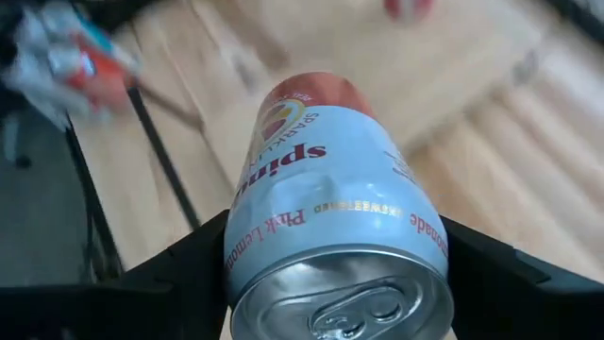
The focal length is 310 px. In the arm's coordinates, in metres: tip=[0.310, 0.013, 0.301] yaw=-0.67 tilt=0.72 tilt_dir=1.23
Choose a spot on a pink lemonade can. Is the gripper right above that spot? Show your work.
Pink lemonade can: pixel (336, 217)
Where the gripper would land: (338, 222)
Gap right in the image: about 0.007 m
Gap up in the image: about -0.005 m
Image right, in the arm's axes = (cos(yaw), sin(yaw)) = (cos(-0.67), sin(-0.67)) = (0.784, -0.621)
Image up, in the arm's axes = (-sin(yaw), cos(yaw)) = (0.621, 0.784)
Move = gap right * image right + gap up * image up = 0.007 * (0.784, -0.621) + (-0.005) * (0.621, 0.784) = (0.002, -0.008) m
Goal = tip + move = (0.310, 0.013) + (0.002, -0.008) = (0.312, 0.005) m
Length of the move = sqrt(0.002^2 + (-0.008)^2) = 0.008 m
Lined up (within 0.02 m)? 0.008 < 0.02, so yes
